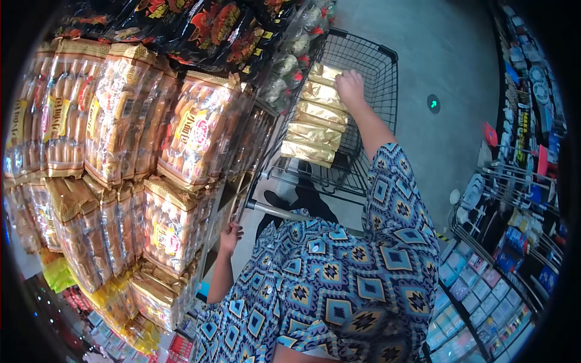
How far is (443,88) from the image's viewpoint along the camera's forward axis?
1.125 m

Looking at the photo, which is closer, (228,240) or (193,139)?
(193,139)

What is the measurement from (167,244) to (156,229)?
7.0 cm

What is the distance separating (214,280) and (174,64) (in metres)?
0.640

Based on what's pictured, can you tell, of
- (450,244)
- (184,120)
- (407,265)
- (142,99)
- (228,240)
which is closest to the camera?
(407,265)

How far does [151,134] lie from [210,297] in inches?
19.39

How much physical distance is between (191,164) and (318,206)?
56.8 cm

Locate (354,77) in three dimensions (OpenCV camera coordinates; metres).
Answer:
(0.198, -0.309, 0.470)

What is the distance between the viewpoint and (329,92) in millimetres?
587

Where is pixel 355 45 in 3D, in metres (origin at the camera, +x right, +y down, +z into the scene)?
(0.293, -0.589, 0.610)

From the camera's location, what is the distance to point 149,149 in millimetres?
427

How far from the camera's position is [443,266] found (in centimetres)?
132.9

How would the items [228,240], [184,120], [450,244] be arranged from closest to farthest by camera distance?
[184,120]
[228,240]
[450,244]

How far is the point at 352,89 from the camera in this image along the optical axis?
46.0cm

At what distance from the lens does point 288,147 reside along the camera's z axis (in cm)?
65.6

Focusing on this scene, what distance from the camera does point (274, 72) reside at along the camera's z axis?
2.388ft

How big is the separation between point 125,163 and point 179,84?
0.941 feet

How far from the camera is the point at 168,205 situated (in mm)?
473

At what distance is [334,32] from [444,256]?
2343 mm

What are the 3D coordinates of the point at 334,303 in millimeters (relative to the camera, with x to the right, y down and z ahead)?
(56, 150, 188)

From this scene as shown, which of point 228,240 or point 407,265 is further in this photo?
point 228,240

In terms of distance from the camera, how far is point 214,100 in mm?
444

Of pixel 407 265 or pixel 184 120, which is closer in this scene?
pixel 407 265
